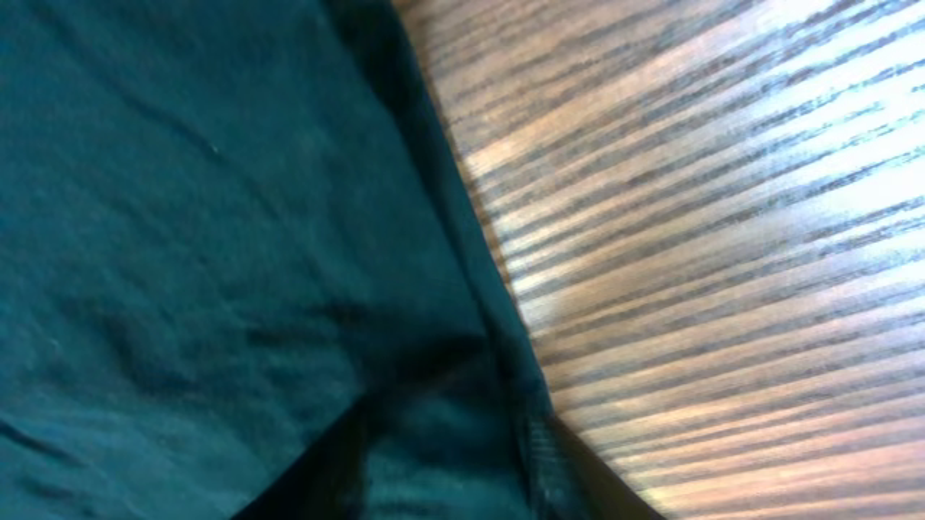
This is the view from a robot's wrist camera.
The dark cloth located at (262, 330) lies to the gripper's left.
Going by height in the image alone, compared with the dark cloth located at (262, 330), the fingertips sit lower.
